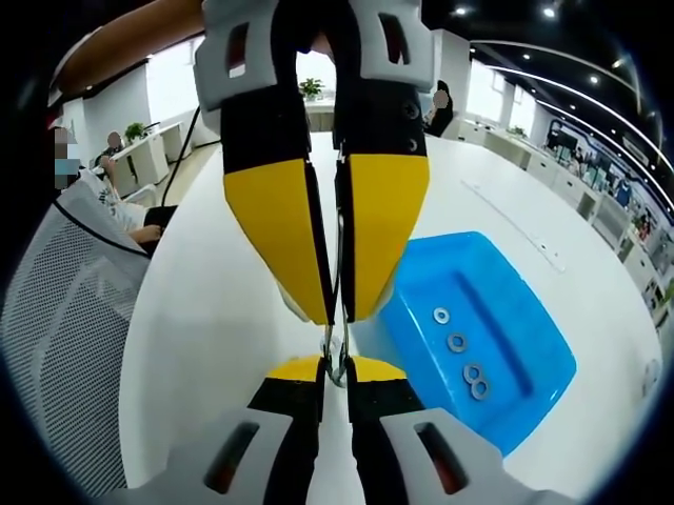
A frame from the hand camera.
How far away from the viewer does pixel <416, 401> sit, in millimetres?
Approximately 64 millimetres.
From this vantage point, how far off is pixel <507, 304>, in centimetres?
I'd estimate 15.6 centimetres.
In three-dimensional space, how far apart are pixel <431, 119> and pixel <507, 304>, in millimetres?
approx 2266 millimetres
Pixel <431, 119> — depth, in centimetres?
The depth is 176.1 centimetres.
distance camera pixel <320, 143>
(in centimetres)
Maybe 56.5 centimetres.
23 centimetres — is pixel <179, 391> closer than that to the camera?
yes
